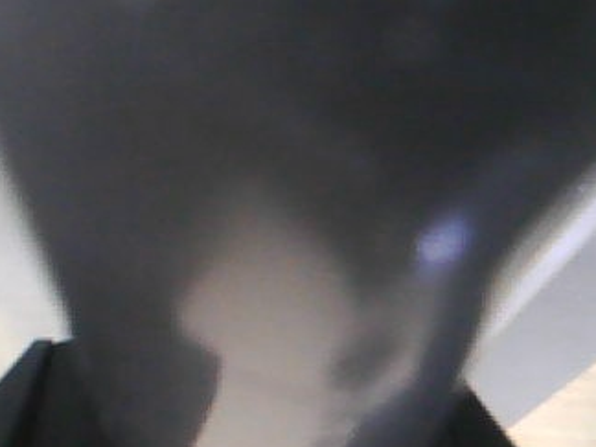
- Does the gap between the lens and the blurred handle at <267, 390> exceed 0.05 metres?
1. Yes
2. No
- 1.
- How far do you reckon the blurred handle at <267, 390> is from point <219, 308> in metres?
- 0.009 metres
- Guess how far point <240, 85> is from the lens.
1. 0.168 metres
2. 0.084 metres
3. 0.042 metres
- 2.
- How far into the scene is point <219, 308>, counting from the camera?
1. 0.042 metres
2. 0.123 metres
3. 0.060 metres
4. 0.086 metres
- 4.
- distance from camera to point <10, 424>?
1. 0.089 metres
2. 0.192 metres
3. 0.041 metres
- 1.
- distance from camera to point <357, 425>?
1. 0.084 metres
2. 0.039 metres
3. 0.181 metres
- 1.
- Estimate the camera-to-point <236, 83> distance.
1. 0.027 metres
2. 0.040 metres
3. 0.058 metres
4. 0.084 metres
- 4.
